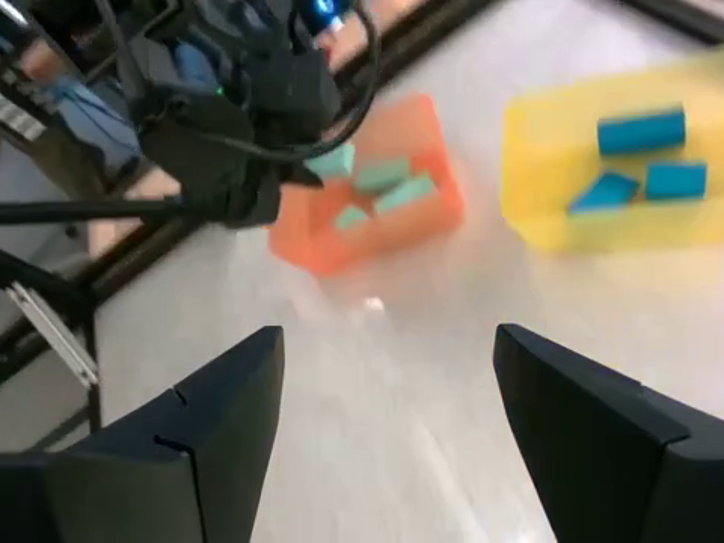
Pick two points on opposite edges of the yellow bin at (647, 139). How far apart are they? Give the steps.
Real size ≈ 13.6 cm
Edge pixels: (631, 74), (674, 245)
Apparent size = √((674 - 631)² + (245 - 74)²) = 176 px
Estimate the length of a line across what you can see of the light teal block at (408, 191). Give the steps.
Real size ≈ 5.8 cm
Edge pixels: (374, 205), (431, 182)
Apparent size = √((431 - 374)² + (205 - 182)²) = 61 px
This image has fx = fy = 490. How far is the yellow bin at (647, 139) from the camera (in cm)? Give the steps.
Depth = focal length × real size / apparent size = 490 × 13.6 / 176 = 37.9 cm
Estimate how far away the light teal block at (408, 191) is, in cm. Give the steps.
Depth = focal length × real size / apparent size = 490 × 5.8 / 61 = 46.6 cm
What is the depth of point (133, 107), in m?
0.256
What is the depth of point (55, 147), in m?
1.645
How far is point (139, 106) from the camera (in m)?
0.255
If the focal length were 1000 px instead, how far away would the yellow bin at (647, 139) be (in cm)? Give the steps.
Depth = focal length × real size / apparent size = 1000 × 13.6 / 176 = 77.3 cm
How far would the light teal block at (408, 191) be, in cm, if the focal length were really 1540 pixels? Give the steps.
Depth = focal length × real size / apparent size = 1540 × 5.8 / 61 = 146.4 cm
